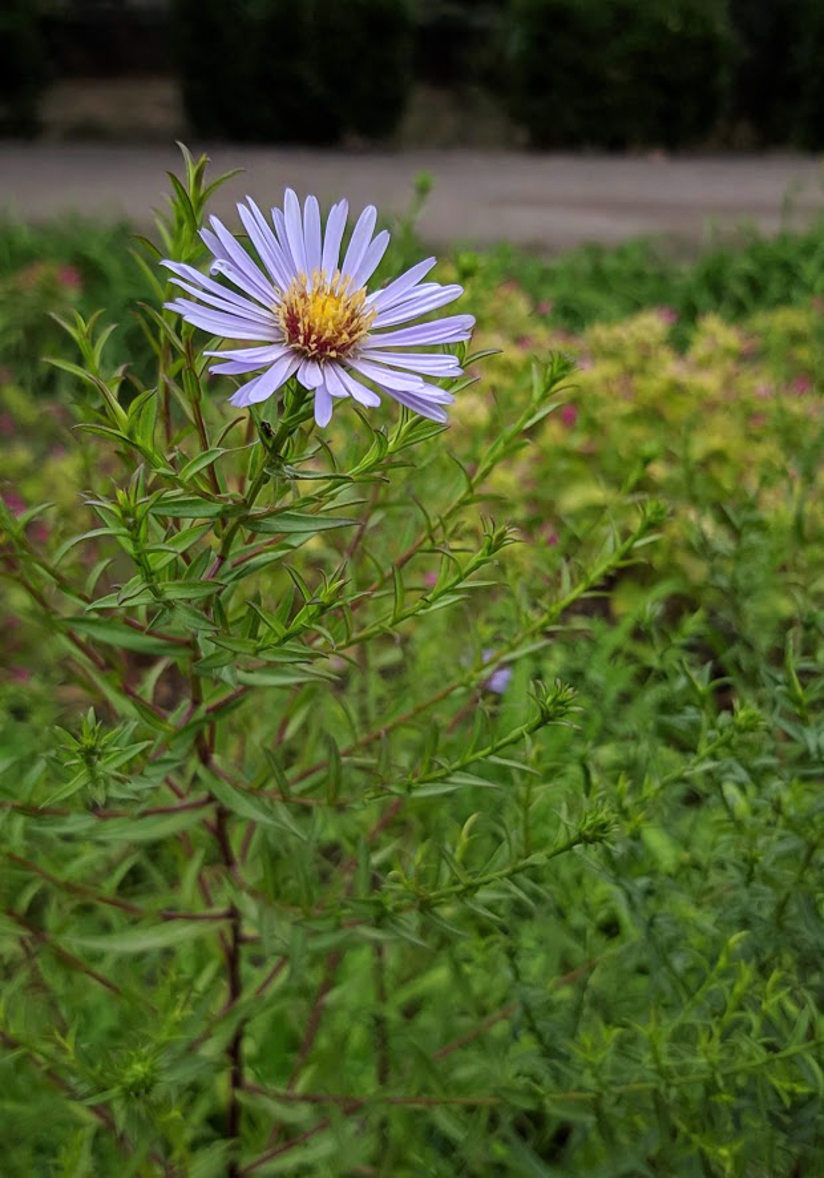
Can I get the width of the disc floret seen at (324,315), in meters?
I'd put it at 0.010 m.
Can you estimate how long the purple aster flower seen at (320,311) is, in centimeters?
3.6 cm or so.
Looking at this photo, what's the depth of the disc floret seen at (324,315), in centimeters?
Roughly 21.0 cm.
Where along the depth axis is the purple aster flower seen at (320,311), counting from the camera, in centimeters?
It's about 20.9 cm away.
